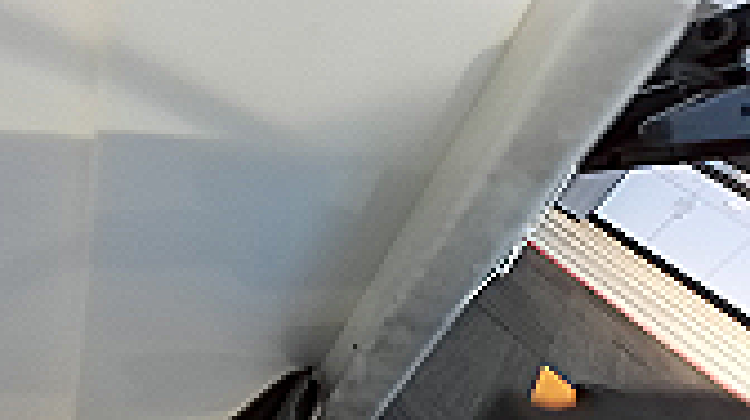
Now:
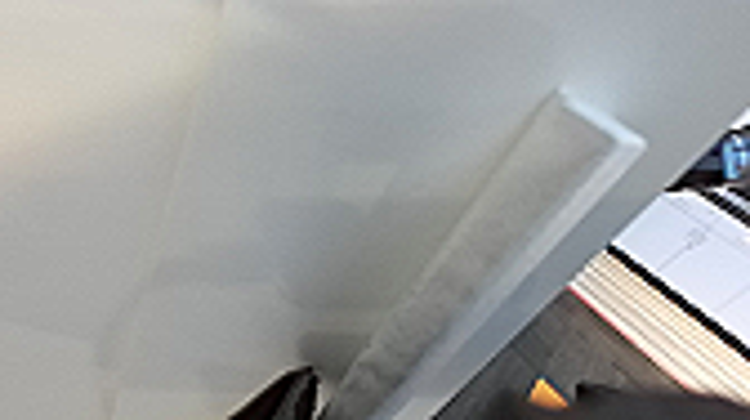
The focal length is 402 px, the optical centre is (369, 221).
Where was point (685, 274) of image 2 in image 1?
[675, 243]
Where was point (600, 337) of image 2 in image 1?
[599, 315]
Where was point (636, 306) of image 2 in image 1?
[629, 279]
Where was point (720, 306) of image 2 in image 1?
[712, 271]
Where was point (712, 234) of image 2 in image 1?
[698, 202]
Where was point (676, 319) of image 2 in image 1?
[668, 289]
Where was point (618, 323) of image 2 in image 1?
[614, 299]
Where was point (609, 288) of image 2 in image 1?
[602, 263]
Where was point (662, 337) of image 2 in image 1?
[658, 308]
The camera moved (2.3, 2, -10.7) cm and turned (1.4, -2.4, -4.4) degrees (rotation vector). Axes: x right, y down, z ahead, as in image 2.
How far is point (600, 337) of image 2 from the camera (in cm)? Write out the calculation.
Same point in image 1: (599, 315)
Lens distortion: small
With the camera's turn undone = (599, 315) rotated by (-1.4, 2.4, 4.4) degrees = (615, 347)
Parallax in x = 615 − 600 = 15 px
Pixels from centre = 615 − 369 = 246 px
Depth = (focal length × move right − pixels from centre × move ahead) / parallax = (402 × 2.3 − 246 × (-10.7)) / 15 = (924.6 − (-2632.2)) / 15 = 3556.8 / 15 = 237.1 cm
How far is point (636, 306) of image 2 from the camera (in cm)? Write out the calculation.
Same point in image 1: (629, 279)
Lens distortion: small
With the camera's turn undone = (629, 279) rotated by (-1.4, 2.4, 4.4) degrees = (649, 312)
Parallax in x = 649 − 636 = 13 px
Pixels from centre = 649 − 369 = 280 px
Depth = (focal length × move right − pixels from centre × move ahead) / parallax = (402 × 2.3 − 280 × (-10.7)) / 13 = (924.6 − (-2996)) / 13 = 3920.6 / 13 = 301.6 cm
